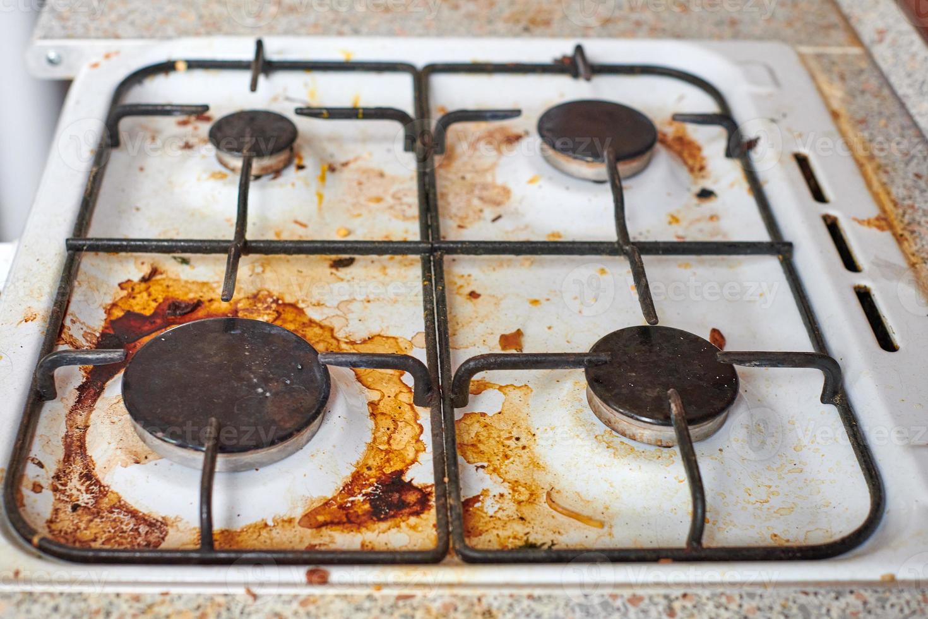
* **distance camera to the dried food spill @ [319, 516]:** 65.3 centimetres
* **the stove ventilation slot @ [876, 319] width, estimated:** 0.8 centimetres
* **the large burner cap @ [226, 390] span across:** 10.3 centimetres
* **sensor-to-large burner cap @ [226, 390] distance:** 66.3 centimetres
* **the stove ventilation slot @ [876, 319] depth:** 74.6 centimetres
